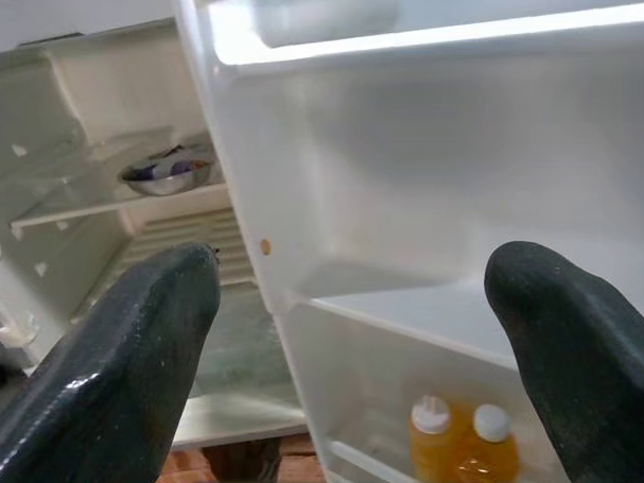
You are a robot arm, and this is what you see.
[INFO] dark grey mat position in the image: dark grey mat not visible
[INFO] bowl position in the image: (169, 173)
